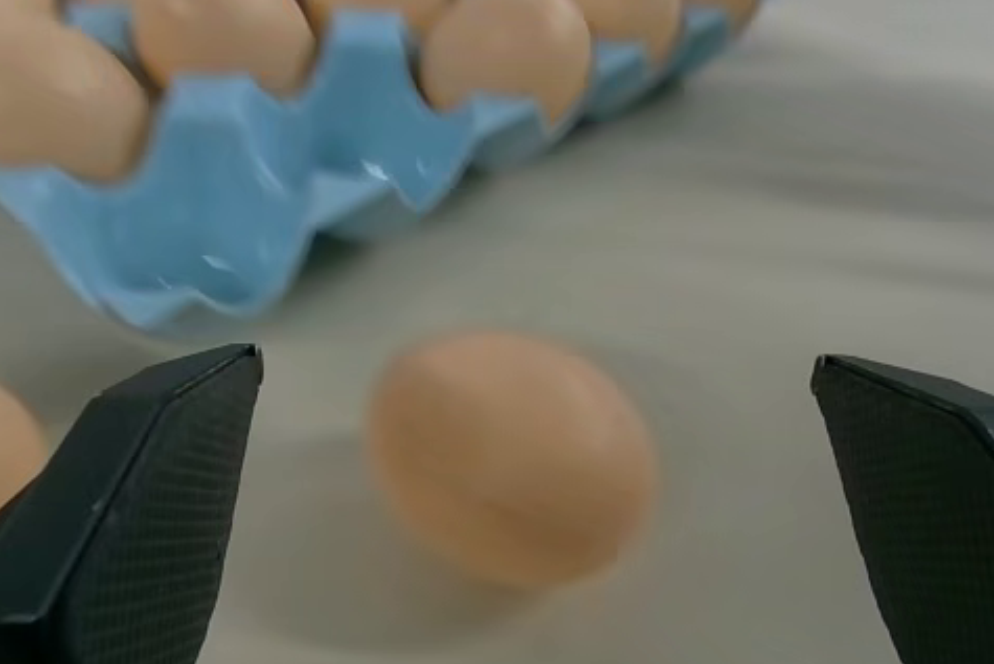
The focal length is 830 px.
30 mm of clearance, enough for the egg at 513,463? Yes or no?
no
